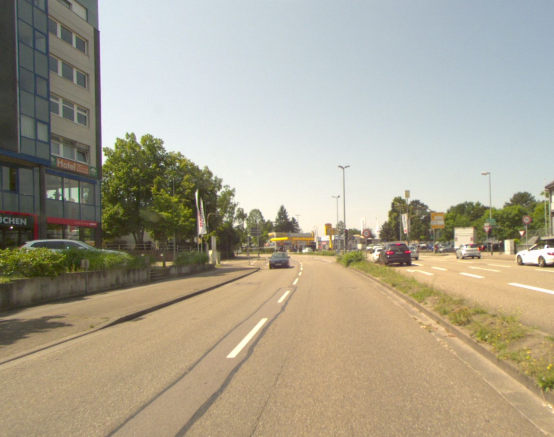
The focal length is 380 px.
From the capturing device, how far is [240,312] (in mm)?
10490

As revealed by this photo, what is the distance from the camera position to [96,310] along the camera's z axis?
11882 millimetres

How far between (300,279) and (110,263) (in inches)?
355

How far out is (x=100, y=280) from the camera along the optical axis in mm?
16659

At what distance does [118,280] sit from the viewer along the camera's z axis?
704 inches

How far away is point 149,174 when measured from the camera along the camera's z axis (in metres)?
64.8

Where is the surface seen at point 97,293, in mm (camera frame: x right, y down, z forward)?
(-6993, 3104, 16427)

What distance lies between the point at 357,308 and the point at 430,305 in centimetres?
209

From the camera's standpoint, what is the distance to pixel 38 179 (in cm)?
3024

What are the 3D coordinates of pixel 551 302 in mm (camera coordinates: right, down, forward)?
(6764, 2044, 8104)

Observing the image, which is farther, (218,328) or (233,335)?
(218,328)

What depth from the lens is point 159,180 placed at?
6449cm

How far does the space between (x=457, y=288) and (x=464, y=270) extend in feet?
26.8

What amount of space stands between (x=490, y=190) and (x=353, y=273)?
30076 millimetres

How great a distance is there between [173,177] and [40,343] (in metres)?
60.9

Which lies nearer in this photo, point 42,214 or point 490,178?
point 42,214

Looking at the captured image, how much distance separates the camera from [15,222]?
28.2 metres

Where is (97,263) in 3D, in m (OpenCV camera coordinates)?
(-7.35, 2.03, 17.41)

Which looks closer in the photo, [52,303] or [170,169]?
[52,303]

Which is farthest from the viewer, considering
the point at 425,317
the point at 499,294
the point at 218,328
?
the point at 499,294

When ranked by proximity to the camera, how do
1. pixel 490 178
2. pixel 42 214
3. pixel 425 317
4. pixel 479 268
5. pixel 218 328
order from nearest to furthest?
1. pixel 425 317
2. pixel 218 328
3. pixel 479 268
4. pixel 42 214
5. pixel 490 178

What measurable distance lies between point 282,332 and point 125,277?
1301cm

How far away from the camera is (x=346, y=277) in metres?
19.3
